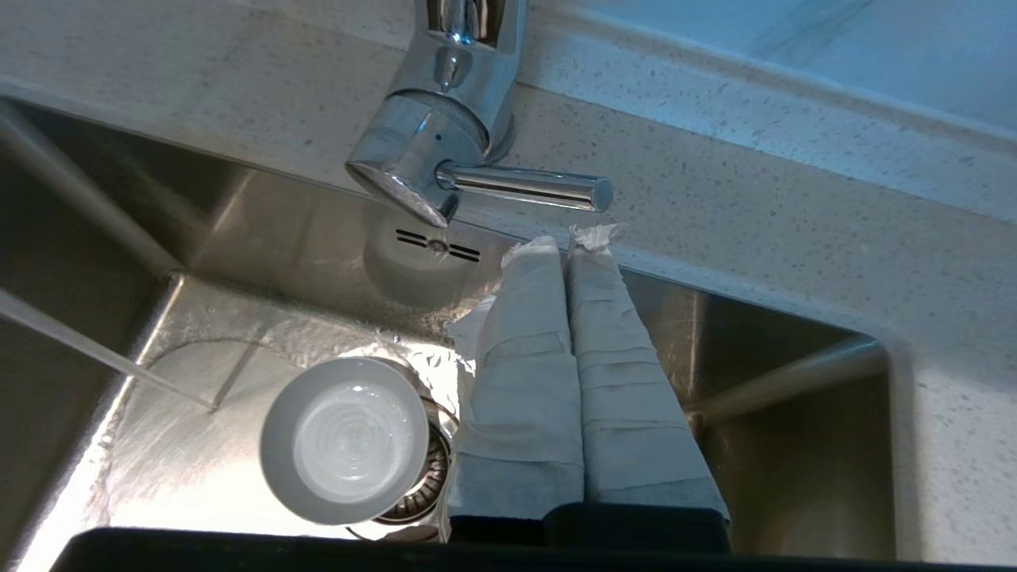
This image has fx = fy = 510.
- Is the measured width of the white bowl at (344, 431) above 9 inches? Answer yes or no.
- no
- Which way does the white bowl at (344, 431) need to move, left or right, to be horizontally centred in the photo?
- right
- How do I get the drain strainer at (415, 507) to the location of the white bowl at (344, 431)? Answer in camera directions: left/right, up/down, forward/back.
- left by 2.3 inches; up by 2.2 inches; forward by 0.5 inches
